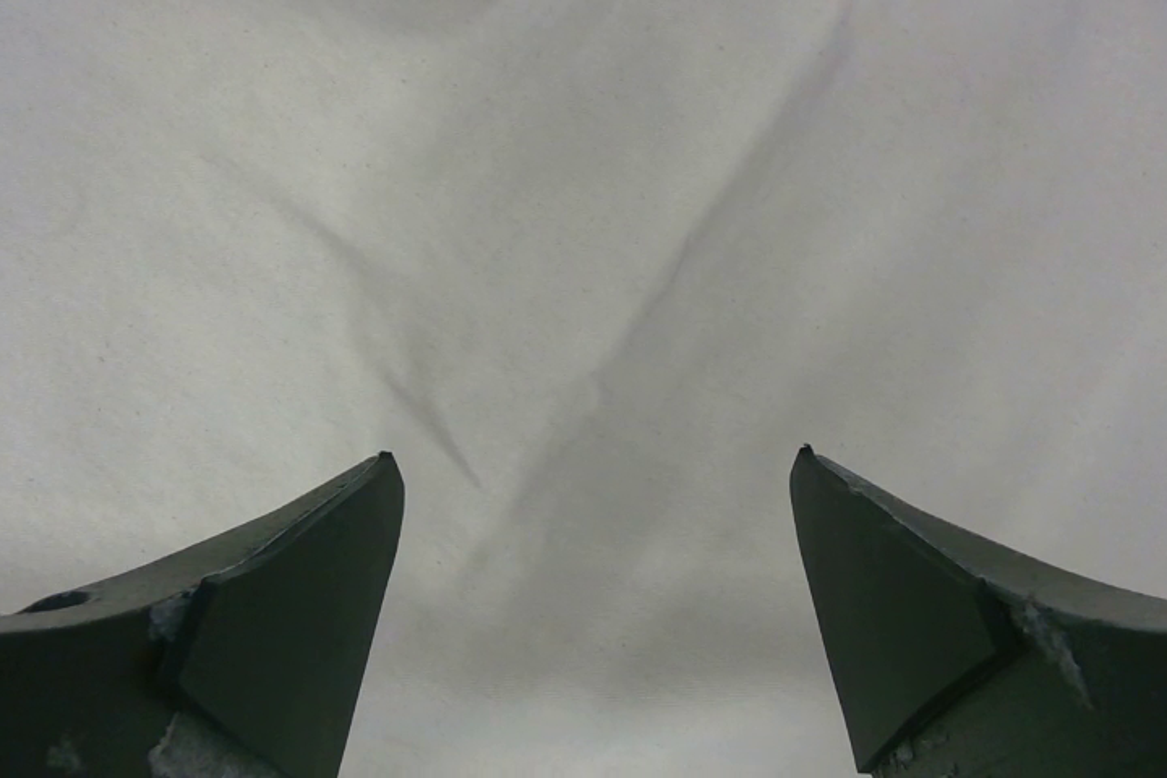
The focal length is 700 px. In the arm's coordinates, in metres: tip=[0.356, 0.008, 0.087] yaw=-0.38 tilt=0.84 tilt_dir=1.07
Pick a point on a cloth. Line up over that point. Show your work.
Cloth: at (579, 247)
Going straight down, the gripper lands at: (565, 430)
Gap right in the image ≈ 0.004 m
Gap up in the image ≈ 0.059 m
Image right, in the arm's axes = (cos(yaw), sin(yaw)) = (cos(-0.38), sin(-0.38)) = (0.929, -0.371)
Image up, in the arm's axes = (-sin(yaw), cos(yaw)) = (0.371, 0.929)
Move = gap right × image right + gap up × image up = 0.004 × (0.929, -0.371) + 0.059 × (0.371, 0.929) = (0.026, 0.053) m
Goal = tip + move = (0.356, 0.008) + (0.026, 0.053) = (0.382, 0.061) m
Length of the move = √(0.026² + 0.053²) = 0.059 m
Lined up before the move (within 0.02 m)? 0.059 ≥ 0.02, so no
